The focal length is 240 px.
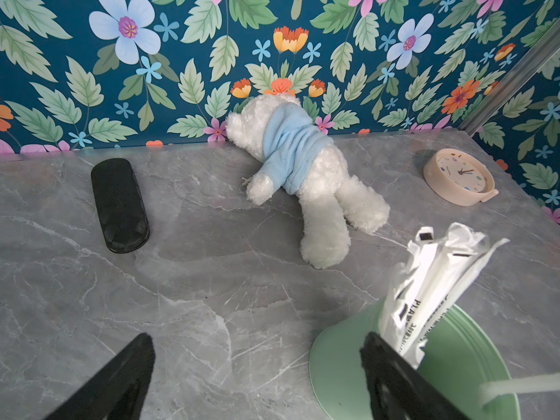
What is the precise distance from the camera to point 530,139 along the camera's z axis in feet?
2.087

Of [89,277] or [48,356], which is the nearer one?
[48,356]

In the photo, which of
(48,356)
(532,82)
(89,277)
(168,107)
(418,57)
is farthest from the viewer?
(532,82)

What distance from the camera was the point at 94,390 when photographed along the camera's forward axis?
62mm

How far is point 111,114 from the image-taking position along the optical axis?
386mm

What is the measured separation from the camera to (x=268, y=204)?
1.401ft

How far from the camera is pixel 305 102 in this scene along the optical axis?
1.611 ft

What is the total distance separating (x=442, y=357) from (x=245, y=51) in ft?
1.476

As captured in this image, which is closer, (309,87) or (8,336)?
(8,336)

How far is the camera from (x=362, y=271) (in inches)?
15.47

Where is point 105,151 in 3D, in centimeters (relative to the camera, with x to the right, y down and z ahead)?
(-32.9, -10.3, 41.5)

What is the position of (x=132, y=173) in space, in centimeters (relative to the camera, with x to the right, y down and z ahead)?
(-24.1, -5.6, 36.5)

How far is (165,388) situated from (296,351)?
6.27 inches

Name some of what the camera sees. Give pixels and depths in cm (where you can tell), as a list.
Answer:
- blue shirt (300, 164): 36.2 cm
- round pinkish clock (461, 178): 52.1 cm
- black oblong case (118, 203): 32.7 cm
- cup wall (337, 363)

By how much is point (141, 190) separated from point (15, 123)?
0.220m

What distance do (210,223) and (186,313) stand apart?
5.22 inches

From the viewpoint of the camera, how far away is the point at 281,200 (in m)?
0.437

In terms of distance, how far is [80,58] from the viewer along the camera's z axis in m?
0.319
